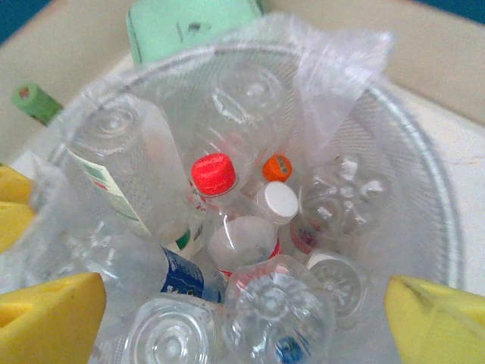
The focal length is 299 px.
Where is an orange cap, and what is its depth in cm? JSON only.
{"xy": [277, 168], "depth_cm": 24.4}
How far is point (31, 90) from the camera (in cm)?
49.6
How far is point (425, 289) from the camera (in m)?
0.079
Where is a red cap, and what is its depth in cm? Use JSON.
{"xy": [213, 174], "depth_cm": 20.4}
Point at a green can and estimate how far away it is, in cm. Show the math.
Pixel: (33, 103)
Edge pixels: (26, 114), (45, 91)
Size in the image = √((45 − 26)² + (114 − 91)²) = 30 px
Actual size ≈ 5.0 cm
Distance from the camera = focal length × actual size / size in the image = 299 × 5.0 / 30 = 49.8 cm
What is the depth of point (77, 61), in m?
0.636
